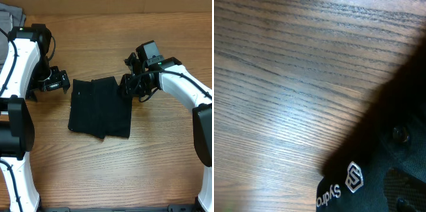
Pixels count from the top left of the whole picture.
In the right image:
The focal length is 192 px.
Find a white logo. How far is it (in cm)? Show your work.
Position in the image: (356, 177)
Endpoints: (352, 192), (357, 165)
Size in the image = sqrt((357 - 352)^2 + (192 - 165)^2) = 27 px
True size: about 2.2 cm
Depth = focal length * true size / size in the image = 192 * 2.2 / 27 = 15.6 cm
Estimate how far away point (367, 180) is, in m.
0.141
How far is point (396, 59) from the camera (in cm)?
13.7
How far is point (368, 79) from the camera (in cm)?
14.7
